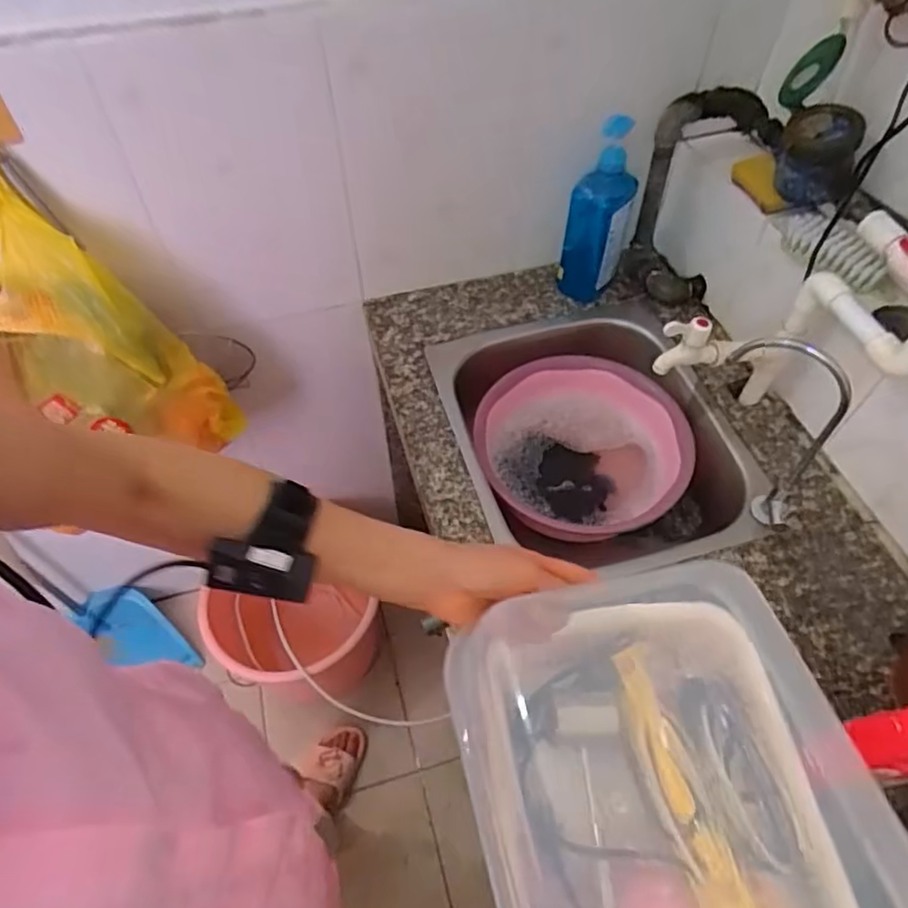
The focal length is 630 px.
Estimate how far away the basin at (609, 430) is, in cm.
93.8
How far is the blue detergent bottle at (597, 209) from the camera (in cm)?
93.4
